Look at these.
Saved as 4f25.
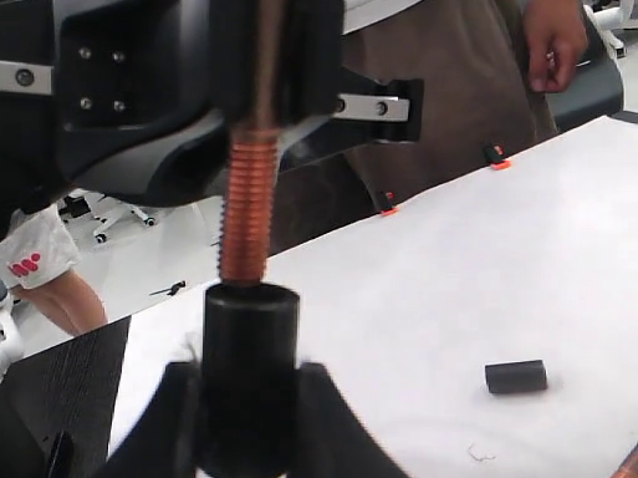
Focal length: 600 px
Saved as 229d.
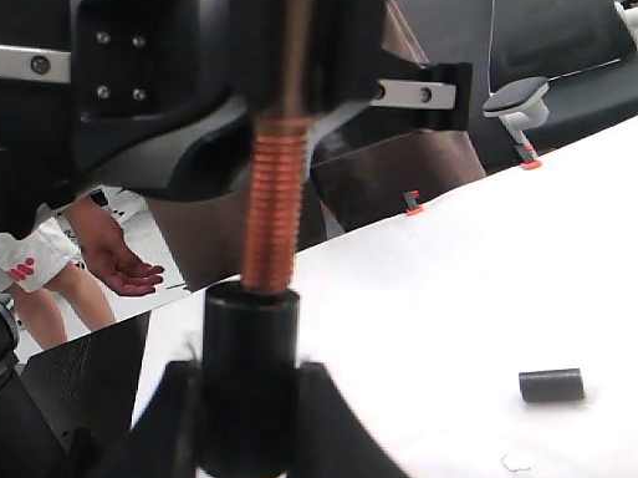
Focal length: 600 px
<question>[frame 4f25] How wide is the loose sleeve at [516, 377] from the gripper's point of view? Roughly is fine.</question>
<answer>Just about 2 cm.</answer>
